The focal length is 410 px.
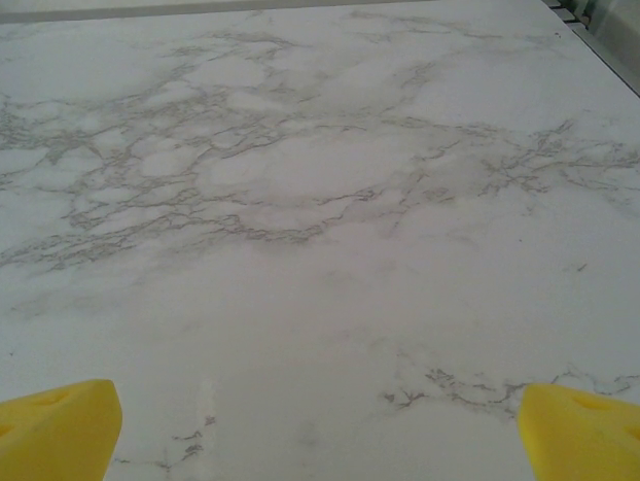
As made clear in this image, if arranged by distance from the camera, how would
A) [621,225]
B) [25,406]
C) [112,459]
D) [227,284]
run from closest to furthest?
[25,406] → [112,459] → [227,284] → [621,225]

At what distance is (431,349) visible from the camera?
160mm

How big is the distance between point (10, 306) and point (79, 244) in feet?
0.127

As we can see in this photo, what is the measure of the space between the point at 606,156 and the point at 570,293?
0.106m

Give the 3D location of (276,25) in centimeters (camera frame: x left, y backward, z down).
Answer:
(3.7, -33.8, -17.9)

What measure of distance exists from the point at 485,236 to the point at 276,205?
0.344 ft

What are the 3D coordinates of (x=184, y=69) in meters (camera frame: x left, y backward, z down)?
(0.099, -0.295, -0.125)

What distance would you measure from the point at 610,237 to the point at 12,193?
1.016ft

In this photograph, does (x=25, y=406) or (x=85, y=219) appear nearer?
(x=25, y=406)

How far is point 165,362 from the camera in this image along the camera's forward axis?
6.21 inches

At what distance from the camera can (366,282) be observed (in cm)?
18.0

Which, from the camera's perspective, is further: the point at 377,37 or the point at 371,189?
the point at 377,37

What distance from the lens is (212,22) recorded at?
34.4 centimetres

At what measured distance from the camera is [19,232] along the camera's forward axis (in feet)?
0.656

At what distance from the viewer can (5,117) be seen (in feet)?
0.858

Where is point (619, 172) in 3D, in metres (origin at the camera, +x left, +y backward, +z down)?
(-0.166, -0.223, -0.037)

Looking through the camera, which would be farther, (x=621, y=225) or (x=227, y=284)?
(x=621, y=225)

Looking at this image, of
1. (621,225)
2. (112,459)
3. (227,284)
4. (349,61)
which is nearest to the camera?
(112,459)

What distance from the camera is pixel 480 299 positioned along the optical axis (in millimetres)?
175

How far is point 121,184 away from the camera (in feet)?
0.724

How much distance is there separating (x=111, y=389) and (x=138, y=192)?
149 millimetres

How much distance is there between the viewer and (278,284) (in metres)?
0.180

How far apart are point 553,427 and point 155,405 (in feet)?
0.423
